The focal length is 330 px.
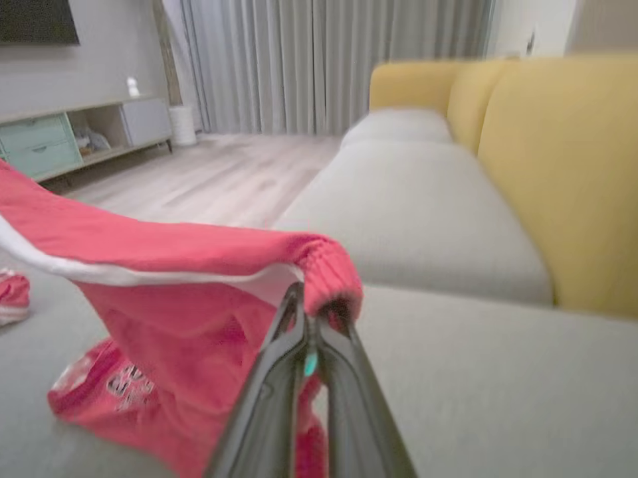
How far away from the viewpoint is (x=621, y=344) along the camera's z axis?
369mm

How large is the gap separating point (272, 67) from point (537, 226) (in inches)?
140.42

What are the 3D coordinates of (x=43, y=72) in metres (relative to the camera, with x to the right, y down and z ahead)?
(-1.890, -1.148, 2.212)

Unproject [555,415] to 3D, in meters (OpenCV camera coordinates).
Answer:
(0.213, 0.159, 0.284)

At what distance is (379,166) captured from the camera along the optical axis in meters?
1.099

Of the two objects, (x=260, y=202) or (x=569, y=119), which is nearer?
(x=569, y=119)

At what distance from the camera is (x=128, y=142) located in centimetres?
259.5

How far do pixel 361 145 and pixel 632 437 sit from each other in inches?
51.73

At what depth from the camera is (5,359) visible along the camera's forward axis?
0.353 metres

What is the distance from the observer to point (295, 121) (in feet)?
12.588

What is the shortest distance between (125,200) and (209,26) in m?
2.599

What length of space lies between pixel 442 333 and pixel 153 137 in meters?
3.063

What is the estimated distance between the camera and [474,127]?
1.554m

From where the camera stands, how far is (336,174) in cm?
106.3

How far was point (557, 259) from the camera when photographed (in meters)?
0.627

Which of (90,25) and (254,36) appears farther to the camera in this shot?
(254,36)

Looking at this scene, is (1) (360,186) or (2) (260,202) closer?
(1) (360,186)
